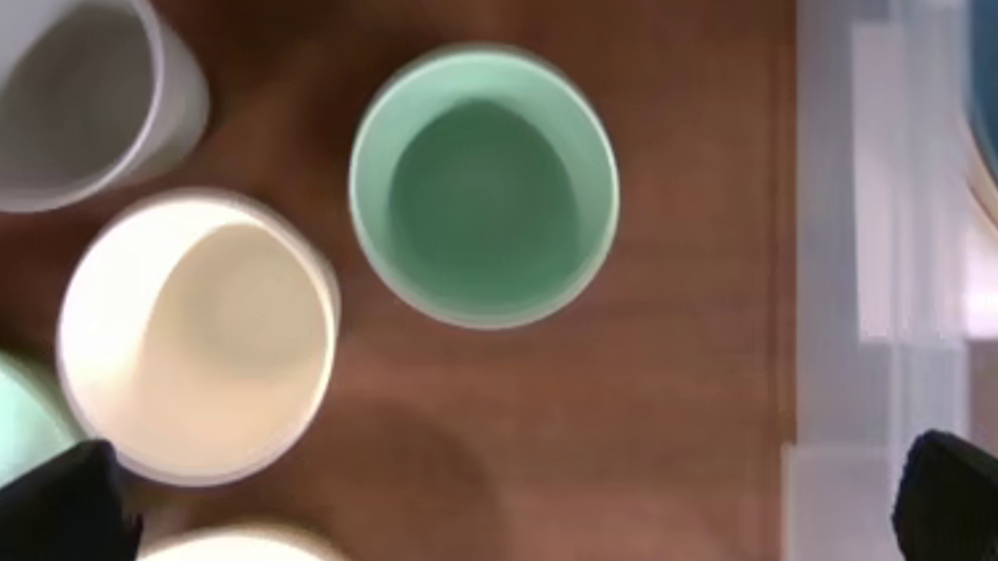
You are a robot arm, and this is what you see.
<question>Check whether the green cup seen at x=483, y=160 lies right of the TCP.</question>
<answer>Nope.</answer>
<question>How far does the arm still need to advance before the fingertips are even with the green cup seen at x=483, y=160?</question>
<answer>22.5 centimetres.</answer>
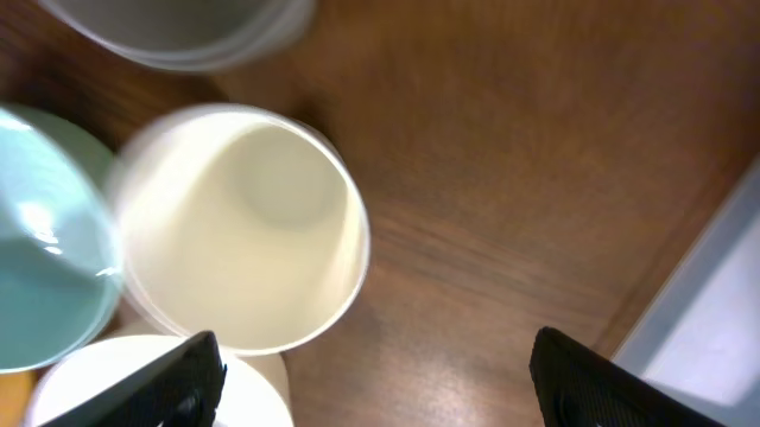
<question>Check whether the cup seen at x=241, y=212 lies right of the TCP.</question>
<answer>Nope.</answer>
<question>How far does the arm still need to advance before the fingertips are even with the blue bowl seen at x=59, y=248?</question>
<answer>10.2 centimetres.</answer>
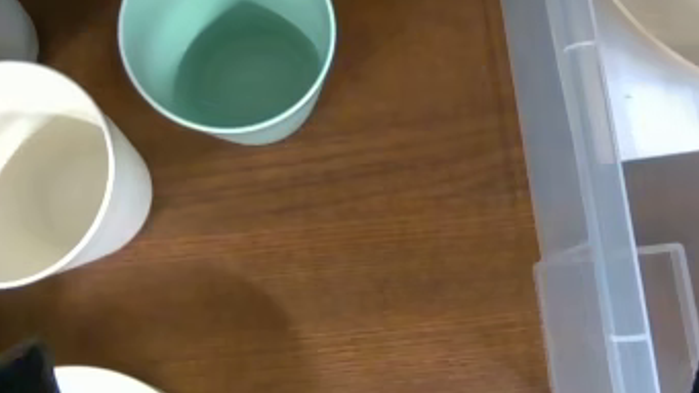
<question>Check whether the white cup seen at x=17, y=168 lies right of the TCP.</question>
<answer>Nope.</answer>
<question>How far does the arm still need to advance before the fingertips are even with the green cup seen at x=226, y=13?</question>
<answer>22.2 centimetres.</answer>
